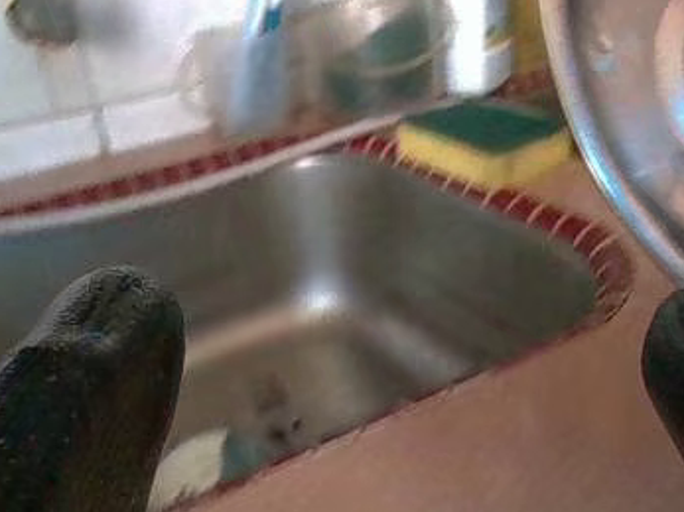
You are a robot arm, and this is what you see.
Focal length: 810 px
- How far away from the viewer does point (422,463) sit? In cm, please. Return JSON.
- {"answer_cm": 26.8}
- Work out whether point (476,345) or point (517,386) is the more distant one. Return JSON.
- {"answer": "point (476,345)"}
- How far back from the lens is point (18,481)? In cm, please. Return JSON.
- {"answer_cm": 6.2}
- Which one is less deep in the scene, point (81,40) or point (637,26)? Return JSON.
- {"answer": "point (637,26)"}
- What is the depth value of point (478,284)? In cm, please. Return JSON.
- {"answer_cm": 50.3}
